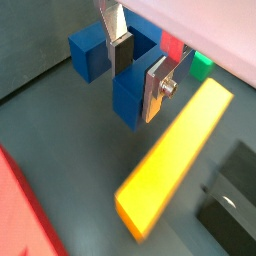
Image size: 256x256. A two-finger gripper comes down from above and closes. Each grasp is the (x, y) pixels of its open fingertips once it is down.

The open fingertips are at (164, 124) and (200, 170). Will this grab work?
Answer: Yes

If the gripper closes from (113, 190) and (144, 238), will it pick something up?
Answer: No

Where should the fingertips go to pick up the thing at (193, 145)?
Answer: [[160, 132], [196, 170]]

